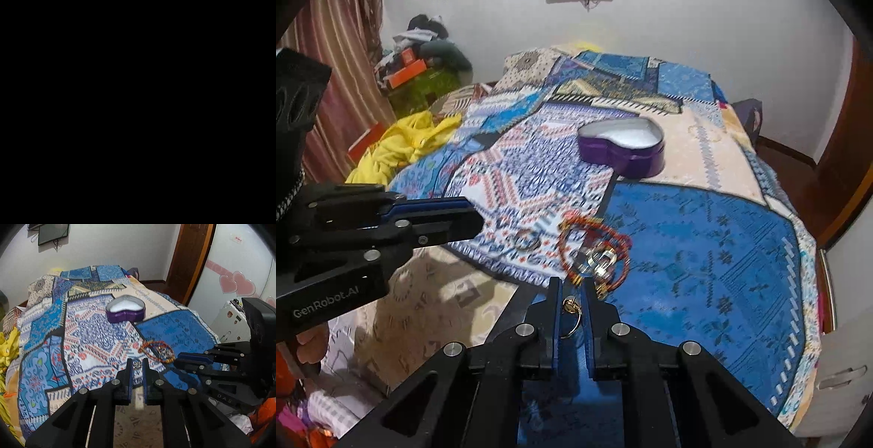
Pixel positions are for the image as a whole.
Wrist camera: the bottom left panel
Query: I'd like to know the width of the open purple heart-shaped box seen at (126, 311). No need to be exact.
Result: 99 mm
Query: Say the depth of the open purple heart-shaped box seen at (126, 311). No need to be exact.
Result: 249 mm
